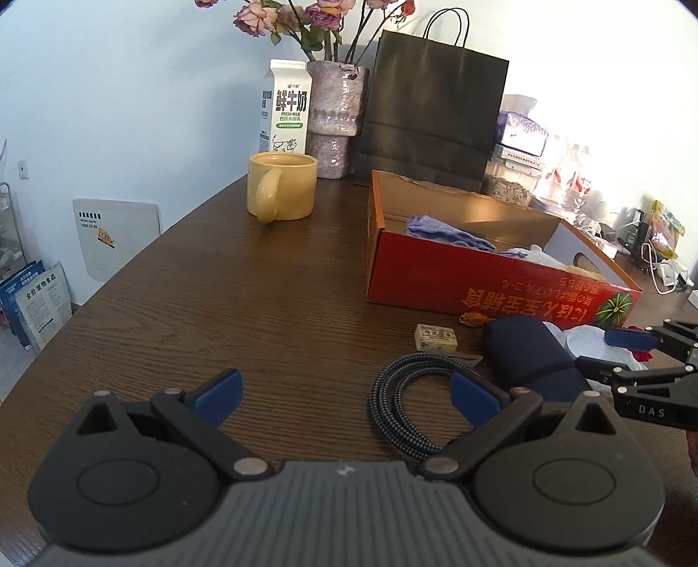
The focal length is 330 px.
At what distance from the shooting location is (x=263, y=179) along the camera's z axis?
1.175 feet

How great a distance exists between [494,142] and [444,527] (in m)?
0.66

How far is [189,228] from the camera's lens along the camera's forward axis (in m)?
0.37

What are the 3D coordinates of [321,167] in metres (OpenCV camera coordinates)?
(-0.051, -0.249, 0.621)

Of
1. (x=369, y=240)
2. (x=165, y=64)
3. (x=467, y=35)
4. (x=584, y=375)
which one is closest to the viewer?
(x=584, y=375)

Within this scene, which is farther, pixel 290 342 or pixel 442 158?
pixel 442 158

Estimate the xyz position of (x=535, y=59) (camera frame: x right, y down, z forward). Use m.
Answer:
(0.432, -0.534, 0.511)

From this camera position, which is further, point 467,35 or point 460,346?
point 467,35

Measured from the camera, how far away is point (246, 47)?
1.883 ft

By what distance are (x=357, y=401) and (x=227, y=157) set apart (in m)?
0.73

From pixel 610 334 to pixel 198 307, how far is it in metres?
0.39

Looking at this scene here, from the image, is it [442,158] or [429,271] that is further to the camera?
[442,158]

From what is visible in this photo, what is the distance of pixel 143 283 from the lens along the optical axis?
0.27m

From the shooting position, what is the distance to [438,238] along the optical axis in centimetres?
31.0

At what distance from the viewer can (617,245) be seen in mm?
663

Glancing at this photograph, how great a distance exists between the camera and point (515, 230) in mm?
472

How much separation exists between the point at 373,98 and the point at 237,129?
0.35 m

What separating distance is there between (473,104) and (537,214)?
9.82 inches

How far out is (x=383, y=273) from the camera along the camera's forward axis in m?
0.27

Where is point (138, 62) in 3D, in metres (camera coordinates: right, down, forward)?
(-0.569, -0.625, 0.582)

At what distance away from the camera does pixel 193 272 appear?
0.30 metres

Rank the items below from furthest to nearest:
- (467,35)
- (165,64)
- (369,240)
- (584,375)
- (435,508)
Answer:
1. (165,64)
2. (467,35)
3. (369,240)
4. (584,375)
5. (435,508)

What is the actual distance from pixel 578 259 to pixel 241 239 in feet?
1.54
